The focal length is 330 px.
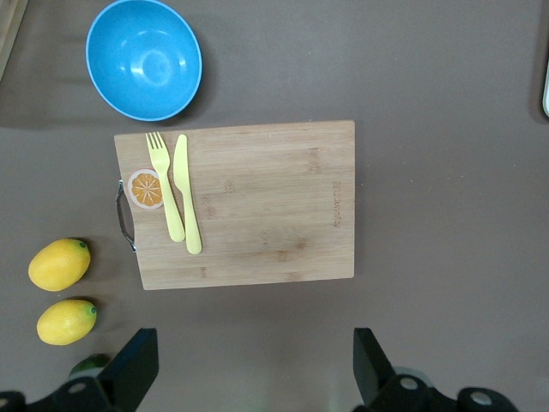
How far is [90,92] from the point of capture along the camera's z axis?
1.461 feet

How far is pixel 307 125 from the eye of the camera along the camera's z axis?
1.479ft

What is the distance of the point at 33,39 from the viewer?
0.427 metres

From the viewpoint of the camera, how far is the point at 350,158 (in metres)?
0.464

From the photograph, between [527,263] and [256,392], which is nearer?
[527,263]

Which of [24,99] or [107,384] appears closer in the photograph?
[107,384]

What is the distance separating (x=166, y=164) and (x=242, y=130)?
0.113 metres

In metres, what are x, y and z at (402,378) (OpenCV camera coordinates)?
(0.041, 0.055, 0.107)

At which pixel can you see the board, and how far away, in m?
(257, 201), 0.478 m

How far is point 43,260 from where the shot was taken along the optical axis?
45.7 centimetres

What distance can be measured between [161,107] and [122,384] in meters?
0.372

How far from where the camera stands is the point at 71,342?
1.644 feet

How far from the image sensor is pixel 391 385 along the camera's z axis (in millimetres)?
104

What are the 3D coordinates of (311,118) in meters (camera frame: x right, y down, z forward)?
(0.048, -0.126, 0.461)

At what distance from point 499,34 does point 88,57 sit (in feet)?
1.703

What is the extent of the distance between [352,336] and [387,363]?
0.479 meters

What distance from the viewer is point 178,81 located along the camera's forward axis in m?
0.428

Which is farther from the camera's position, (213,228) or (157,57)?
(213,228)
